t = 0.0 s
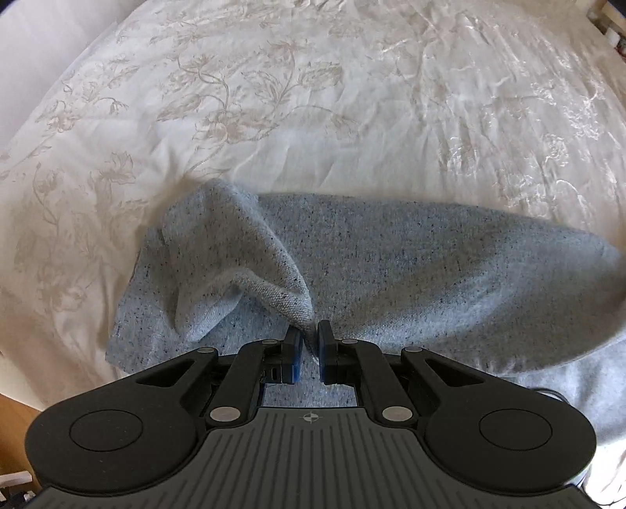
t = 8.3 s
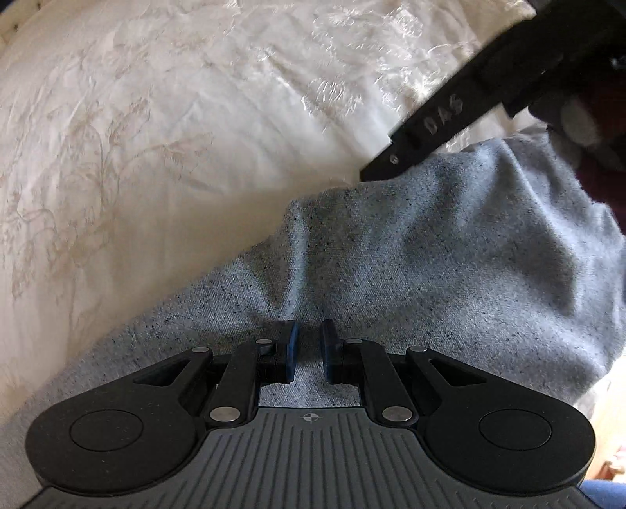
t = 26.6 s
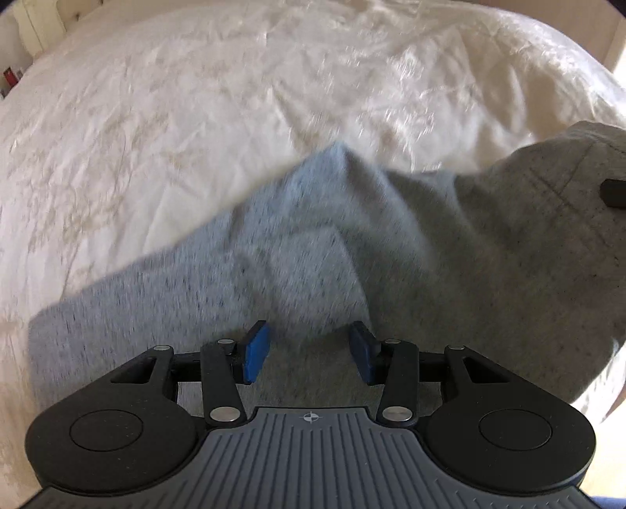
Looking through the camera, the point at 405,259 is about 6.3in away.
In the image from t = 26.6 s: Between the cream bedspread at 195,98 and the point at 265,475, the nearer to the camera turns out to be the point at 265,475.
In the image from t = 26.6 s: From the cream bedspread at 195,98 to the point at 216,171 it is 4.7in.
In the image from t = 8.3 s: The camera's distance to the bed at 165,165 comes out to 7.8in.
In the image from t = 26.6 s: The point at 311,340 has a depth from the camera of 5.6in.
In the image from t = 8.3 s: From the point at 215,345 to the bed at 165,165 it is 5.8in.
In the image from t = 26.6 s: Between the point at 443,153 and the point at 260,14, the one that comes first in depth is the point at 443,153.
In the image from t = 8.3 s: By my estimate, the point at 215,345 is 5.3in from the camera.
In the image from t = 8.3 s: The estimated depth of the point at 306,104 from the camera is 8.5in.
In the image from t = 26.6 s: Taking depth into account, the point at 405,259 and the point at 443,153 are 5.2in apart.
